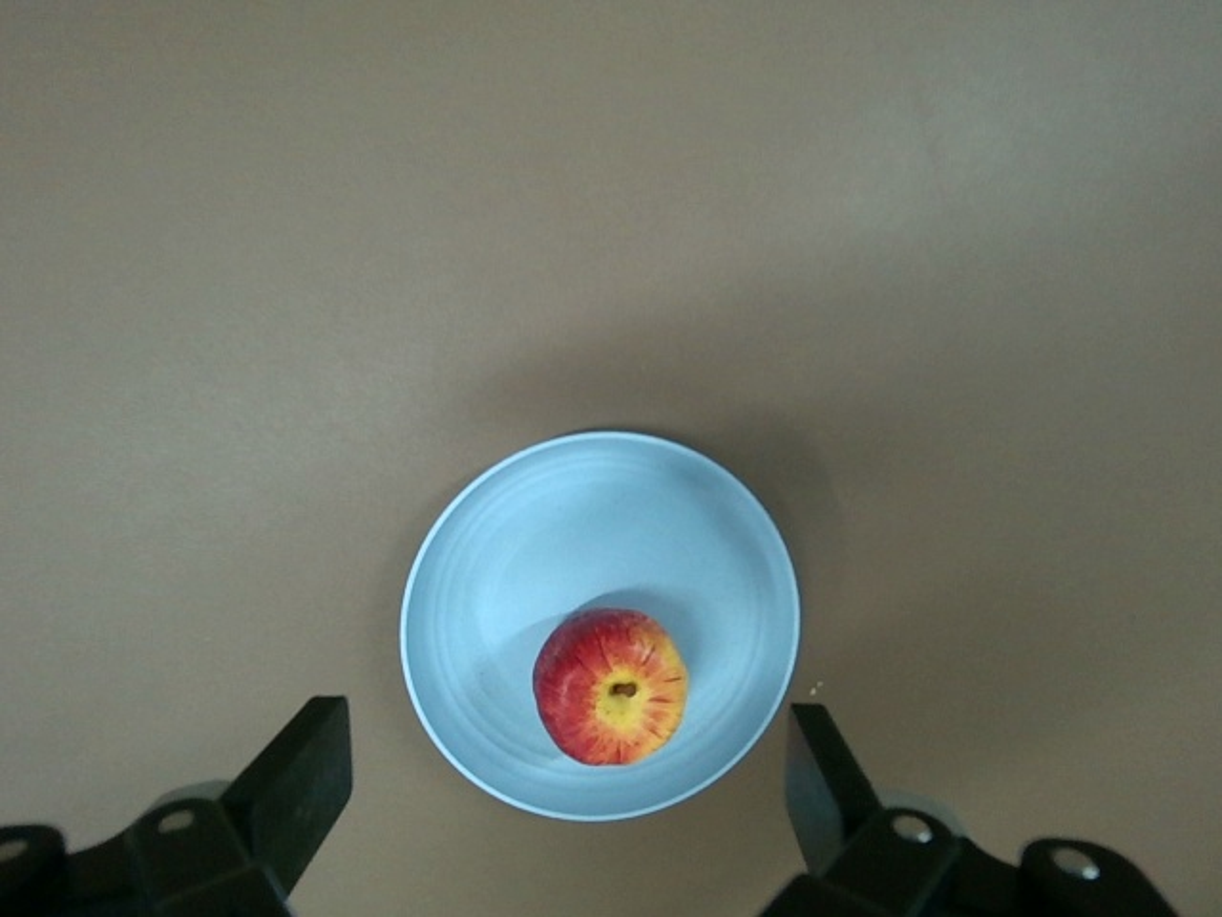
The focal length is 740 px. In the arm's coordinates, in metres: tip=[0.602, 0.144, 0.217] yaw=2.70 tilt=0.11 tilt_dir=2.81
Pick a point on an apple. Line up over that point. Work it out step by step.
Apple: pixel (608, 667)
Spot straight below the gripper: (549, 558)
Error right in the picture ≈ 0.024 m
Error up in the picture ≈ -0.039 m
Picture right, in the arm's axes = (cos(yaw), sin(yaw)) = (cos(2.70), sin(2.70)) = (-0.904, 0.427)
Picture up, in the arm's axes = (-sin(yaw), cos(yaw)) = (-0.427, -0.904)
Move = error right × picture right + error up × picture up = 0.024 × (-0.904, 0.427) + (-0.039) × (-0.427, -0.904) = (-0.005, 0.046) m
Target = tip + move = (0.602, 0.144) + (-0.005, 0.046) = (0.597, 0.190) m
Distance to move = √((-0.005)² + 0.046²) = 0.046 m
Lined up before moving (within 0.02 m)? 0.046 ≥ 0.02, so no
